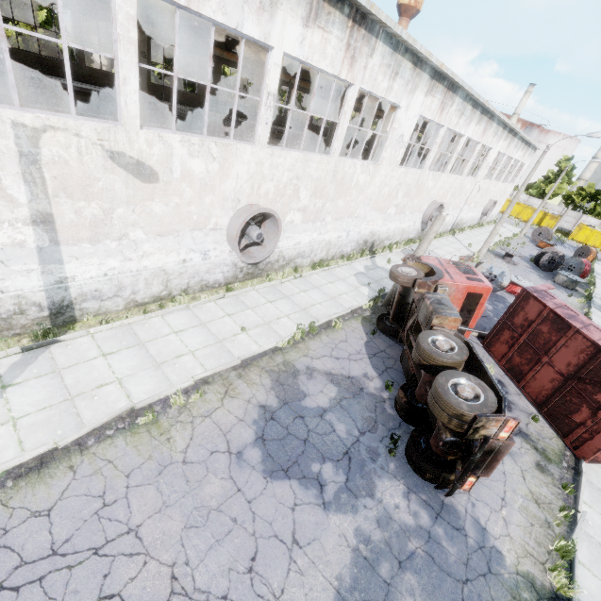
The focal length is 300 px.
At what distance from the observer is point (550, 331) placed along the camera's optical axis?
11.0 metres

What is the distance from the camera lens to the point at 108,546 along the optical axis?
5.11 m

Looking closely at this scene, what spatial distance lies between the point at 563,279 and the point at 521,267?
313 cm

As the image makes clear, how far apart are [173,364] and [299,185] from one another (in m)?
8.36

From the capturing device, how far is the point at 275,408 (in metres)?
8.22

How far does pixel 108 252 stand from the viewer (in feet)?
27.9

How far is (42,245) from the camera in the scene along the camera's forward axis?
7.35m

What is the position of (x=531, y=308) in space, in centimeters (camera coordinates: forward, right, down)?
(1180, 905, 29)

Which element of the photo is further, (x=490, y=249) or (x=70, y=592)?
(x=490, y=249)

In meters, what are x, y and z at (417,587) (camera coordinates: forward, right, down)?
(5.73, 2.22, 5.45)

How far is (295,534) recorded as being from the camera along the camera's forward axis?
593cm

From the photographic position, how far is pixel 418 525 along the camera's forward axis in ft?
21.9

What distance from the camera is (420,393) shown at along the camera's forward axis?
8.78 metres

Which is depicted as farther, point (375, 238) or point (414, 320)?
point (375, 238)

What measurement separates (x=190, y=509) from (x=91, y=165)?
7.88 m

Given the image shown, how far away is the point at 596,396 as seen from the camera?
9.31 metres

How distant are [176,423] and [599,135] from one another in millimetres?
28695

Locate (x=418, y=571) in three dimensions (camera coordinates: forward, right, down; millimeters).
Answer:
(5945, 2328, 5342)

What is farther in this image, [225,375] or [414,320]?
[414,320]

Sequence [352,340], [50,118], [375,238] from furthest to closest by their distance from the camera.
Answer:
[375,238], [352,340], [50,118]

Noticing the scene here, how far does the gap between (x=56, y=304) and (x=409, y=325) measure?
10770mm

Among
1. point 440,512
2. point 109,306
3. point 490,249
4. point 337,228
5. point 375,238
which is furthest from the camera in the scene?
point 490,249

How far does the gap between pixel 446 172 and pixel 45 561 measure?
88.1 feet
